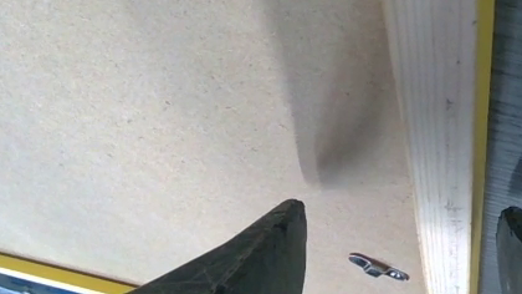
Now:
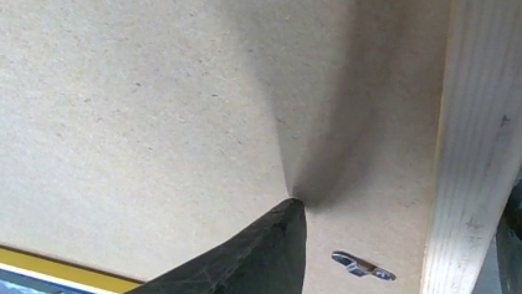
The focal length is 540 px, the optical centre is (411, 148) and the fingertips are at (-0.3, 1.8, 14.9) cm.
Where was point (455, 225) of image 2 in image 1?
[436, 209]
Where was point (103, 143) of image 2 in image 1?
[145, 160]
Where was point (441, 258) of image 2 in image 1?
[434, 245]
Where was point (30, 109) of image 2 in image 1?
[85, 132]
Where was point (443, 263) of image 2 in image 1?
[436, 251]
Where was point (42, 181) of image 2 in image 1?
[99, 201]
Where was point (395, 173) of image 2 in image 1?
[386, 169]
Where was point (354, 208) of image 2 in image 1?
[359, 207]
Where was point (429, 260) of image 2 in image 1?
[424, 249]
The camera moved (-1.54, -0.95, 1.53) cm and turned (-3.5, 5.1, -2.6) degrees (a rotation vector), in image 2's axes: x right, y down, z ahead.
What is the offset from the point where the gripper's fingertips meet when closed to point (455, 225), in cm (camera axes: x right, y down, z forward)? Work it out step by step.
Same point in image 1: (436, 209)
Lens distortion: small
Corrected for the turn = (436, 209) rotated by (3.5, -5.1, 2.6) degrees = (386, 176)
Parallax in x = 386 − 455 = -69 px
Pixels from centre = 386 − 411 = -25 px
Depth = (focal length × move right − pixels from centre × move ahead) / parallax = (540 × (-1.54) − (-25) × 1.53) / (-69) = (-831.6 − (-38.25)) / (-69) = -793.35 / (-69) = 11.5 cm
Right of the camera = (x − centre x) × depth / focal length = (455 − 411) × 11.5 / 540 = 0.9 cm
Down from the camera = (y − centre y) × depth / focal length = (225 − 148) × 11.5 / 540 = 1.6 cm
From the fingertips = (right, down, depth) − fingertips = (0.9, 1.6, 11.5) − (-0.3, 1.8, 14.9) = (1.2, -0.2, -3.4) cm
Between the fingers? no
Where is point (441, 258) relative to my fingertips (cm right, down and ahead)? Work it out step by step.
Same point in image 1: (434, 245)
Lens distortion: small
Corrected for the turn = (434, 245) rotated by (3.5, -5.1, 2.6) degrees = (382, 211)
Parallax in x = 382 − 441 = -59 px
Pixels from centre = 382 − 411 = -29 px
Depth = (focal length × move right − pixels from centre × move ahead) / parallax = (540 × (-1.54) − (-29) × 1.53) / (-59) = (-831.6 − (-44.37)) / (-59) = -787.23 / (-59) = 13.3 cm
Right of the camera = (x − centre x) × depth / focal length = (441 − 411) × 13.3 / 540 = 0.7 cm
Down from the camera = (y − centre y) × depth / focal length = (258 − 148) × 13.3 / 540 = 2.7 cm
From the fingertips = (right, down, depth) − fingertips = (0.7, 2.7, 13.3) − (-0.3, 1.8, 14.9) = (1.0, 0.9, -1.6) cm
Between the fingers? yes
